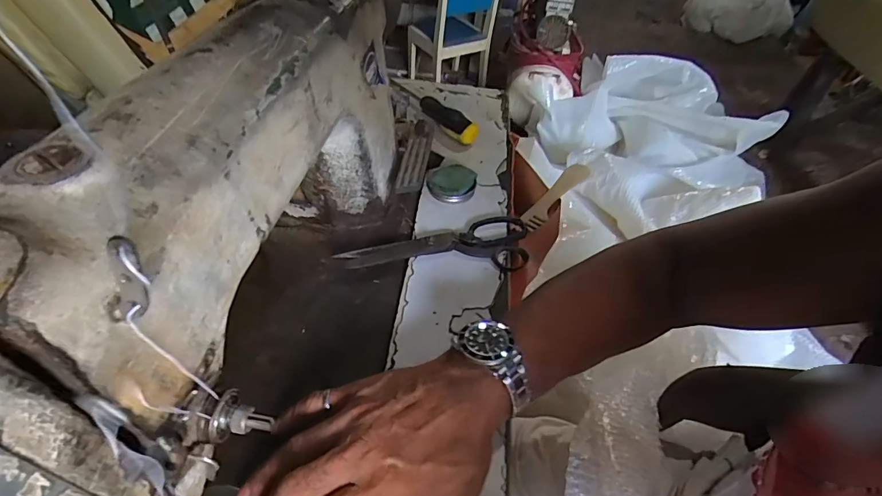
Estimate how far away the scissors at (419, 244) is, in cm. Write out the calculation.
Edge pixels: (345, 267), (529, 226)
True size across the line of sight ≈ 19.2 cm
Size in the image = √((529 − 345)² + (267 − 226)²) = 189 px
Focal length ≈ 430 px
Depth = focal length × true size ÷ size in the image = 430 × 19.2 ÷ 189 = 43.7 cm
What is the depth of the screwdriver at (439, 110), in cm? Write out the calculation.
Edge pixels: (391, 80), (475, 139)
True size across the line of sight ≈ 14.5 cm
Size in the image = √((475 − 391)² + (139 − 80)²) = 103 px
Depth = focal length × true size ÷ size in the image = 430 × 14.5 ÷ 103 = 60.5 cm
